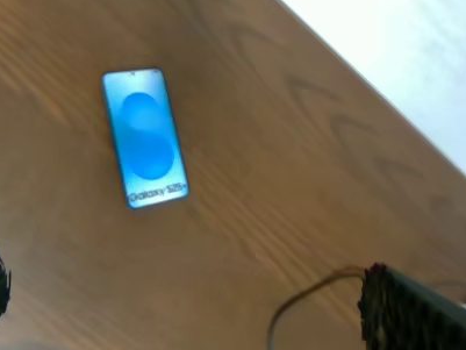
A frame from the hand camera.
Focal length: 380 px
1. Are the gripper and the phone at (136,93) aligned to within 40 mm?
No
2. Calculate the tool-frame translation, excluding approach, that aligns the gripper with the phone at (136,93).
Left by 5.6 cm, down by 6.2 cm
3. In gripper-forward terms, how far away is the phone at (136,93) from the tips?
35.2 cm
